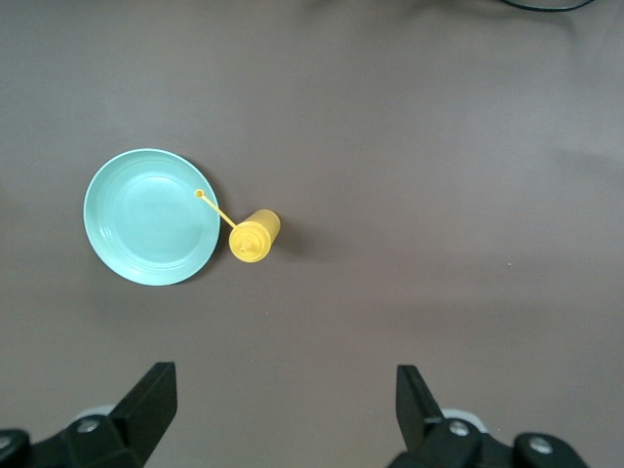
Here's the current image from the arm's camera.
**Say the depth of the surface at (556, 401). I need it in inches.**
23.9 inches

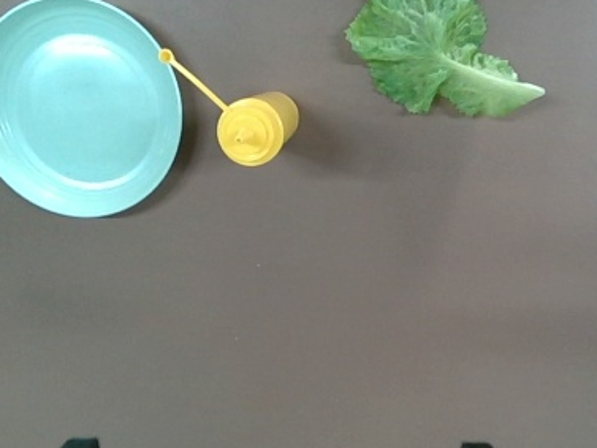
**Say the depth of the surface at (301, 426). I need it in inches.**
25.4 inches

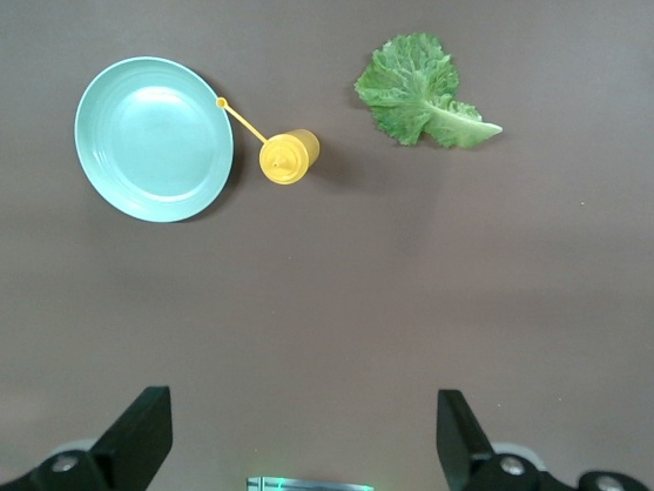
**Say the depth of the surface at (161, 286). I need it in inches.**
25.0 inches

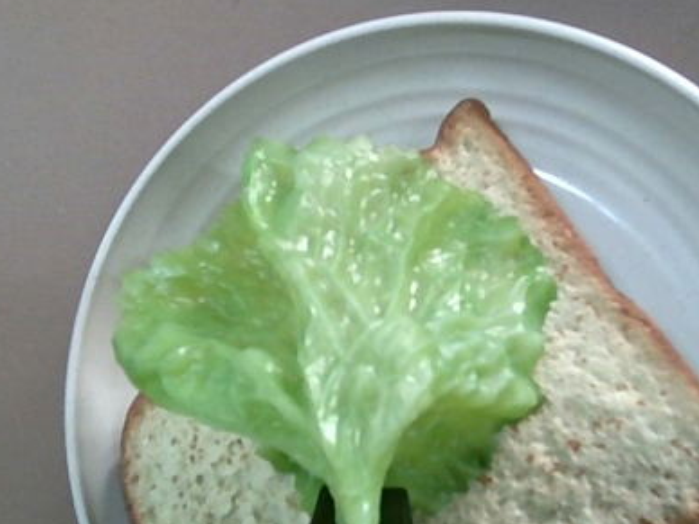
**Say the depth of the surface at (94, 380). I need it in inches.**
8.2 inches

